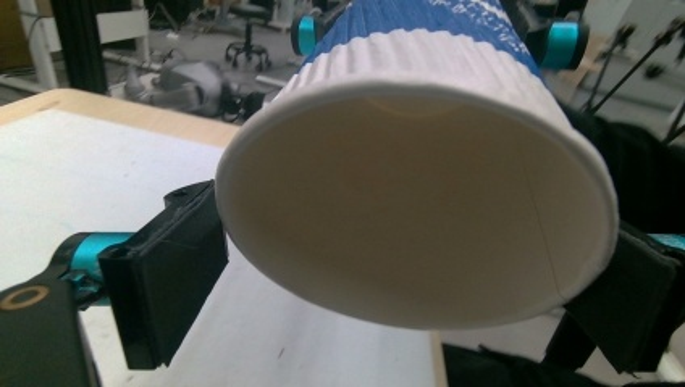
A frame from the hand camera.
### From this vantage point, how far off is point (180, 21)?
333 cm

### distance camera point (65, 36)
105 cm

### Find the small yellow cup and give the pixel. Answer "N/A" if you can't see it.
N/A

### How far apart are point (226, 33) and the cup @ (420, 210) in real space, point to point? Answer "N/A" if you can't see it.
403 cm

